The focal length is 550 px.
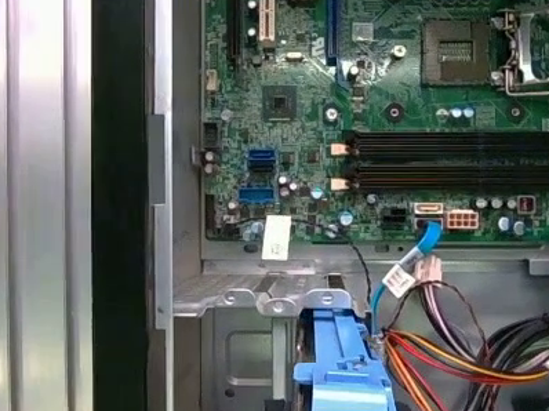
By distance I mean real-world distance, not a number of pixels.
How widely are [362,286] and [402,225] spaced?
4.6 cm

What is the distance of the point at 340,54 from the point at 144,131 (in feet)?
0.617

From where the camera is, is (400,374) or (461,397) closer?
(400,374)

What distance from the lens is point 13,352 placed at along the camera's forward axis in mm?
380

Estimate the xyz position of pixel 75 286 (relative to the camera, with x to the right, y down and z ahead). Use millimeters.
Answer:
(-135, 55, 377)

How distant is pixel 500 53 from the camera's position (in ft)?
1.102

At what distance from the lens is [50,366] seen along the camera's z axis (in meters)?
0.377

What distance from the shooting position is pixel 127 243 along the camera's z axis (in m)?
0.193

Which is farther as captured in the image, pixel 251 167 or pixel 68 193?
pixel 68 193

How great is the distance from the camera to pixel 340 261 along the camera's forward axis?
350mm

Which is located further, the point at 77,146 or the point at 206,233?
the point at 77,146

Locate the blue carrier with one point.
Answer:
(349, 393)

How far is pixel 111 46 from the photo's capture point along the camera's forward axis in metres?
0.193

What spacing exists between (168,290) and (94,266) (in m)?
0.027

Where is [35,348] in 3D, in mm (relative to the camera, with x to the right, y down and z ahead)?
(-163, 98, 378)

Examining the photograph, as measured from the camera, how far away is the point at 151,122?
0.646 ft

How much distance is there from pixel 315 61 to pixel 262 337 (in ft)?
0.597

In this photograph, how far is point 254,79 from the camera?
1.147ft
